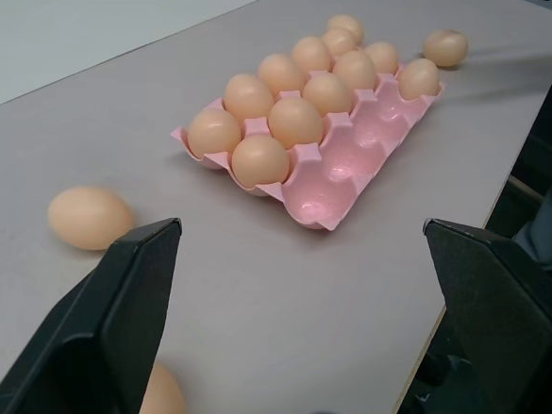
Going by depth from the camera, is pixel (486, 235) the nearer one relative to pixel (372, 289)?
[A] No [B] Yes
B
Which of pixel (34, 97) and pixel (436, 261) is the camera farther from?
[A] pixel (436, 261) [B] pixel (34, 97)
B
What is the Euclidean distance between pixel (486, 235) and pixel (34, 97)?
[A] 36 cm [B] 21 cm
A
From this vantage point, how far off is pixel (254, 126)?
[A] 3 cm [B] 13 cm [C] 27 cm [D] 6 cm
C
Check whether the distance from the camera to pixel (514, 110) is below 20 cm.
[A] No [B] Yes
A
Checking: how far is pixel (372, 289) from pixel (514, 110)?
[A] 58 cm [B] 28 cm
B
what depth is pixel (282, 246) at
[A] 38 cm [B] 24 cm
B
